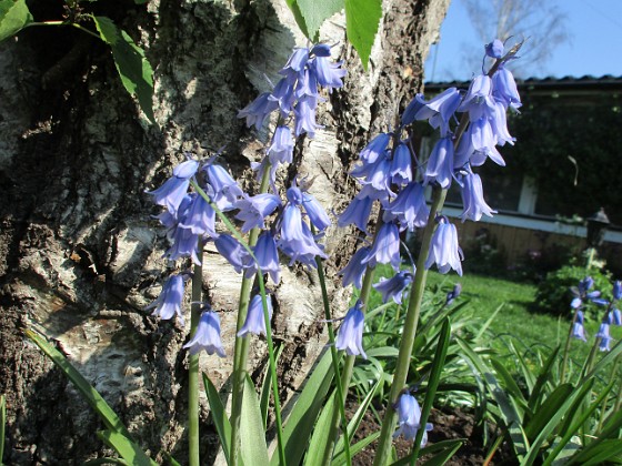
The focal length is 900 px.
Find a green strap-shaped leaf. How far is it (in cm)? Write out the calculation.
Location: (500, 399)
Endpoints: (459, 336), (525, 451)
Size in pixels = sqrt((525 - 459)^2 + (451 - 336)^2) = 133 px
Physical size: about 8.5 cm
Depth = focal length * physical size / size in pixels = 900 * 8.5 / 133 = 57.5 cm
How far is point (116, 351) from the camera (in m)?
0.453
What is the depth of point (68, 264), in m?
0.450
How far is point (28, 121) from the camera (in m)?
0.470
